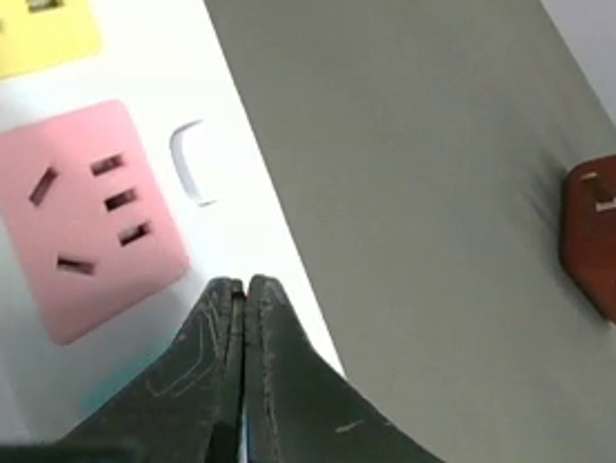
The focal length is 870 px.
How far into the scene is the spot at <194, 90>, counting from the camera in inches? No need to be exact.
about 6 in

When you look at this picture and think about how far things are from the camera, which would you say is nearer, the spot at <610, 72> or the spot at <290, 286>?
the spot at <290, 286>

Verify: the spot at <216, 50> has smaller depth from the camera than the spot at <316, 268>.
yes

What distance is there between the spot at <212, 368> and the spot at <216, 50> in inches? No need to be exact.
about 3 in

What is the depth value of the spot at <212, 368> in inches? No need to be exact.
about 4 in

